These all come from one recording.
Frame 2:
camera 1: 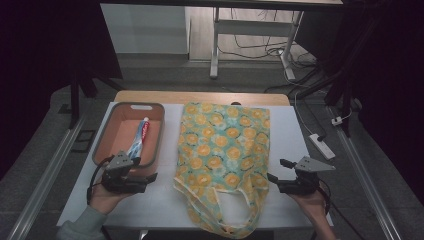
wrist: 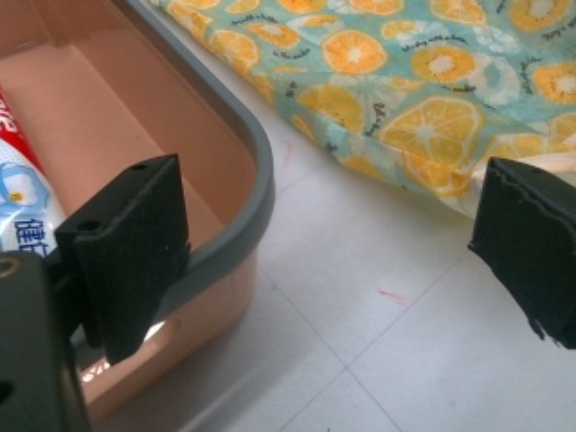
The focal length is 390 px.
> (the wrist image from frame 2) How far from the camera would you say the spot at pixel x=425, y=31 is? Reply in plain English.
Roughly 296 mm from the viewpoint.
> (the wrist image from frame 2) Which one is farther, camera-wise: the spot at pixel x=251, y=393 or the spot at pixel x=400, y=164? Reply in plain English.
The spot at pixel x=400, y=164 sits farther back.
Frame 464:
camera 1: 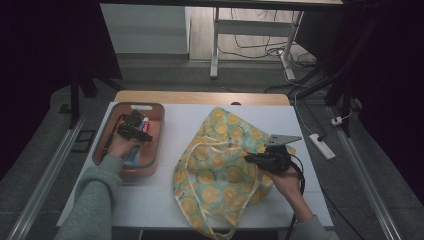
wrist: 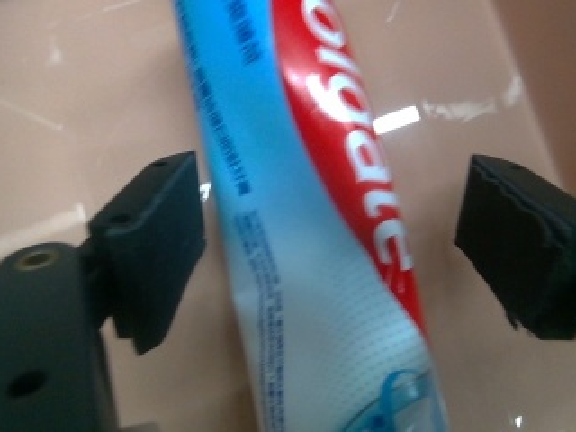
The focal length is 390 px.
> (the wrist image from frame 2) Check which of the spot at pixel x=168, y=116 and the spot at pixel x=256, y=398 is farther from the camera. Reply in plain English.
Farther: the spot at pixel x=168, y=116
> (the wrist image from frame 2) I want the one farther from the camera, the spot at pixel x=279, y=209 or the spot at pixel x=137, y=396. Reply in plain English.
The spot at pixel x=279, y=209 is the farther one.
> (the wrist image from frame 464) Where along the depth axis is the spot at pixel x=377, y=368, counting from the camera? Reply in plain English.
75 mm, roughly.
